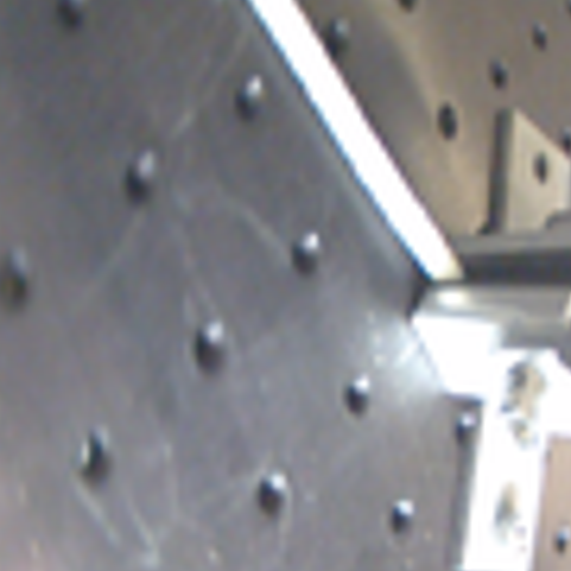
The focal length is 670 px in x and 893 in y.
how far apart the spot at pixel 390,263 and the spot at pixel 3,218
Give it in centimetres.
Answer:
Looks like 7.7 cm.
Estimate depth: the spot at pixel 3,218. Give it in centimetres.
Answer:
Depth: 9.2 cm.
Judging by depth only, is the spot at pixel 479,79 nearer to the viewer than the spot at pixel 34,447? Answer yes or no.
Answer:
no
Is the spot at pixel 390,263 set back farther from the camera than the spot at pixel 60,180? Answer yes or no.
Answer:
yes
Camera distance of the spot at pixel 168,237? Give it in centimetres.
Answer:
About 10.8 cm.
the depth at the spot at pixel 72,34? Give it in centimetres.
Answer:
The depth is 9.9 cm.
